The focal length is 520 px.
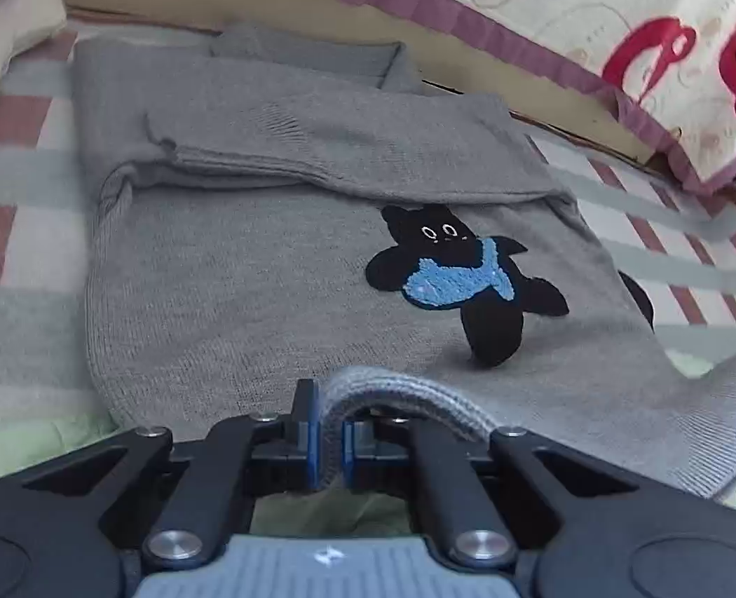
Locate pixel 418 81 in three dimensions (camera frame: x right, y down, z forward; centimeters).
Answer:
(6.3, -25.7, 57.8)

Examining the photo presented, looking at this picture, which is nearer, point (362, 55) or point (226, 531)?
point (226, 531)

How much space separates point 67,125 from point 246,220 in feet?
0.507

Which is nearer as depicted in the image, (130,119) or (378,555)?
(378,555)

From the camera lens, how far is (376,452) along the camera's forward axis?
0.334 ft

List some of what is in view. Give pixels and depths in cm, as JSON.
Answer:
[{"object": "grey sweater", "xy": [263, 259], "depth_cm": 30.3}]

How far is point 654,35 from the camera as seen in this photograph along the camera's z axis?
647mm

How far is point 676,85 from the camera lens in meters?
0.752

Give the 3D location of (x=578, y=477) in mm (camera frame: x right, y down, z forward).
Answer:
(38, 31, 83)

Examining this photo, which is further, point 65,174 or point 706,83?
point 706,83

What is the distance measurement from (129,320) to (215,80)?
261 mm

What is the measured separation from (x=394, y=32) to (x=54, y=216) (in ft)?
1.540

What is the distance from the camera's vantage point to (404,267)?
1.168 ft

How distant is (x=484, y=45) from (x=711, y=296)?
0.493 m

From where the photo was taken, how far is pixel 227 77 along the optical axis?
0.419 metres

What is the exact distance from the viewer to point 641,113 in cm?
78.2

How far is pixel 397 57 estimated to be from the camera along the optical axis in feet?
1.887

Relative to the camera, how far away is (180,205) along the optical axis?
0.299 meters
